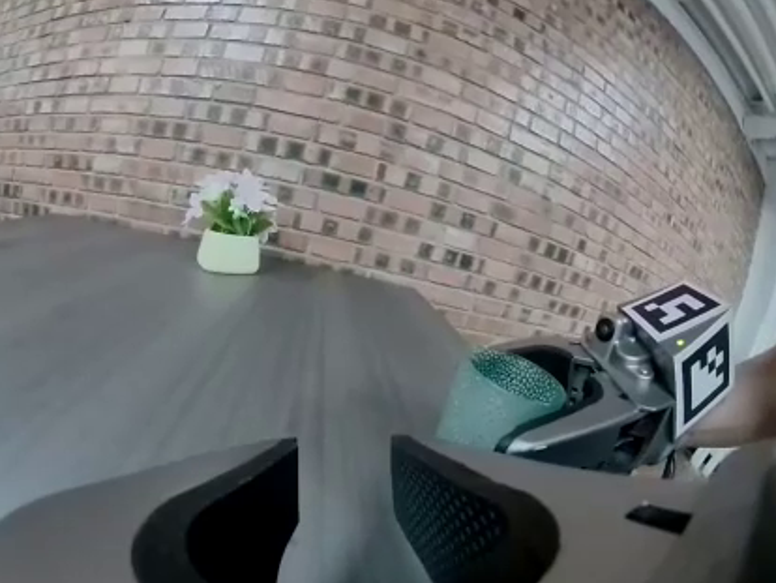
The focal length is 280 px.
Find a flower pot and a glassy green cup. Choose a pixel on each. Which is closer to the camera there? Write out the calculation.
Flower pot: pixel (222, 252), depth ~ 50.8 cm
Glassy green cup: pixel (501, 392), depth ~ 14.6 cm
Comparison: 14.6 < 50.8
Answer: glassy green cup
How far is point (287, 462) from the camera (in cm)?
9.6
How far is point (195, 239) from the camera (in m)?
0.73
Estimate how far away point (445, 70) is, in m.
0.64
